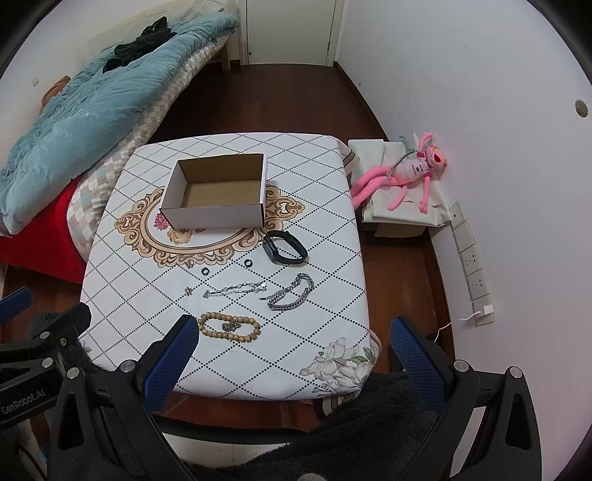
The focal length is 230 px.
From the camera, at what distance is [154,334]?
30.6cm

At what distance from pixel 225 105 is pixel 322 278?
150.6 centimetres

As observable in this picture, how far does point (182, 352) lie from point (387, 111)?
139.8cm

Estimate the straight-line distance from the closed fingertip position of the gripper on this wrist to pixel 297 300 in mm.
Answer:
223

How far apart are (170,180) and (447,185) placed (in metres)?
0.88

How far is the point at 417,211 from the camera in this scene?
74.7 cm

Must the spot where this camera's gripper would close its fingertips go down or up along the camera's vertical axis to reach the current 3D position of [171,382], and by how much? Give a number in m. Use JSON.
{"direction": "down", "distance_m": 0.018}

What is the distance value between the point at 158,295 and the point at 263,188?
0.825 ft

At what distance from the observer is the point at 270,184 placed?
0.44m

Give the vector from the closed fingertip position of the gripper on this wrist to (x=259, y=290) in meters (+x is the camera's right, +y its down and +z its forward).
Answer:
(-0.056, 0.025, 0.224)

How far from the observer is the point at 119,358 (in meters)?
0.28

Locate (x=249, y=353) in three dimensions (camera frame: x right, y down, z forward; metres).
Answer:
(-0.067, 0.152, 0.311)

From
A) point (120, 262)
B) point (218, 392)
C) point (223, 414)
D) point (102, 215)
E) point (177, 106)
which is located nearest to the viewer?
point (218, 392)

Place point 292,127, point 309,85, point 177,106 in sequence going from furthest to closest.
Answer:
1. point 309,85
2. point 177,106
3. point 292,127

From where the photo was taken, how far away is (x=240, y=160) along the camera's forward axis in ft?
1.29

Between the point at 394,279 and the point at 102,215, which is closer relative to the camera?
the point at 102,215

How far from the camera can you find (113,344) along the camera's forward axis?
285 mm

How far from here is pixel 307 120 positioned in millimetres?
1253

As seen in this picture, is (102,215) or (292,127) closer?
(102,215)

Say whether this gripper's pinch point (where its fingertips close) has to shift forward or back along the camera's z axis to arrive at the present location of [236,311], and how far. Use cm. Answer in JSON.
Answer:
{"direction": "forward", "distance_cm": 20.7}

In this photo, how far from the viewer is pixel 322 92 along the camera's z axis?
1.45 metres

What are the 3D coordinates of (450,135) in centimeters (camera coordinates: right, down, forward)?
(57.3, -42.5, 61.0)

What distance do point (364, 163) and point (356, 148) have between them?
0.10m

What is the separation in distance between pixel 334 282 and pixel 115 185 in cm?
61.1

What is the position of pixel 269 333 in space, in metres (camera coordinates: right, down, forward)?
(-0.038, 0.123, 0.326)

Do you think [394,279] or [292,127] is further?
[292,127]

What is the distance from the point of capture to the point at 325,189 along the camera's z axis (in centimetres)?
44.7
